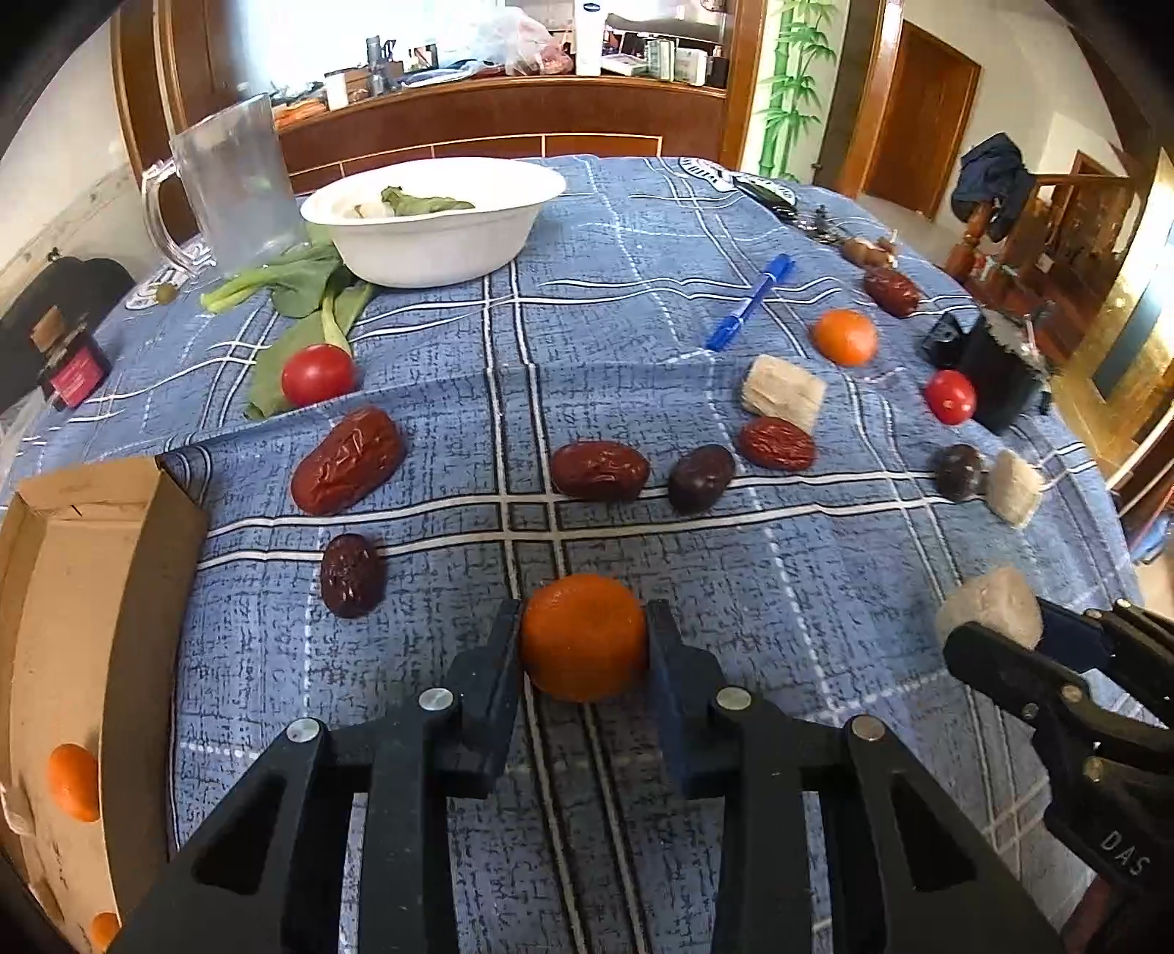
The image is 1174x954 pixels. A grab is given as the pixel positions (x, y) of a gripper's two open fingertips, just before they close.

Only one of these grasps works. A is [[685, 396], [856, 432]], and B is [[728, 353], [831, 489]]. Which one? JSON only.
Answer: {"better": "A", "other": "blocked"}

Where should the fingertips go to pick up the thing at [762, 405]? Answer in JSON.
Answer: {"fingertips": [[704, 393], [841, 446]]}

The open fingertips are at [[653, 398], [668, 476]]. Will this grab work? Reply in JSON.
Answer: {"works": false, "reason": "slips"}

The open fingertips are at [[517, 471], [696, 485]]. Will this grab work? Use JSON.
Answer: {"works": false, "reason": "blocked"}

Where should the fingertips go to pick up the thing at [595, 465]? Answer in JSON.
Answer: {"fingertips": [[598, 435], [600, 528]]}

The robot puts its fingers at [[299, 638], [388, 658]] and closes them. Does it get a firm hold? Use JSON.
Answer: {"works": false, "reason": "misses"}

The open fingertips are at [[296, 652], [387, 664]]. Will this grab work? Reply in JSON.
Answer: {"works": false, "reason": "misses"}

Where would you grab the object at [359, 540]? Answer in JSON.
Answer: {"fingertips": [[305, 577], [414, 582]]}

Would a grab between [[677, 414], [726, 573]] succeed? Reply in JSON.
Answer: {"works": true}

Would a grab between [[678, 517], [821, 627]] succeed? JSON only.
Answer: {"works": false, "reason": "misses"}

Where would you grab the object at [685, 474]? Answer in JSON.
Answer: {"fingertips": [[685, 561], [707, 423]]}

